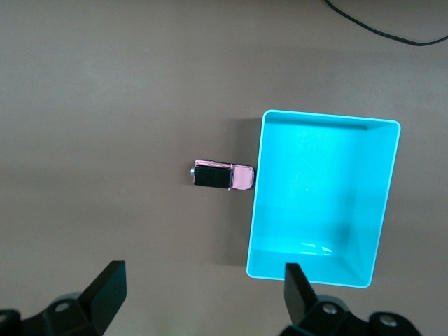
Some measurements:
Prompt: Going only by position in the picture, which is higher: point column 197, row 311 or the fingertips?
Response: the fingertips

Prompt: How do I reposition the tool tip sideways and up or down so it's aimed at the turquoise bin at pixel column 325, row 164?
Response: right 21.9 centimetres, then up 2.3 centimetres

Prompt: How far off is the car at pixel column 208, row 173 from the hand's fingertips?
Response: 38.2 centimetres

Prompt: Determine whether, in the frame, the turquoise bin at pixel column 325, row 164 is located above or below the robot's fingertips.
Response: above

